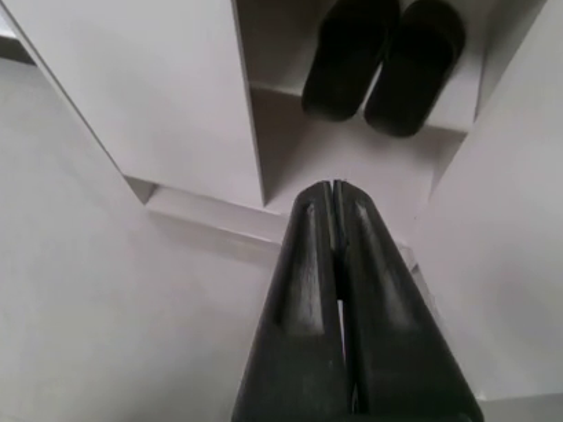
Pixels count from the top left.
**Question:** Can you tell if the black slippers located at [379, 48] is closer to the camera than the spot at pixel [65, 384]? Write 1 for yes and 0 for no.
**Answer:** 1

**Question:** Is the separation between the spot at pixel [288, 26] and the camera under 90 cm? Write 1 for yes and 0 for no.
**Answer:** 1

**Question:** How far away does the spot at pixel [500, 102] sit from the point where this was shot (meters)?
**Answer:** Approx. 0.493 m

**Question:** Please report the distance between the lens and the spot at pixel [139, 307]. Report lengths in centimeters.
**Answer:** Approx. 83.9 cm

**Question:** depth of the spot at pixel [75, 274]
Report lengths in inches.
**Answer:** Approx. 34.6 in

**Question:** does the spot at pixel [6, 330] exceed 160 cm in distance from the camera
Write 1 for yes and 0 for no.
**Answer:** 0

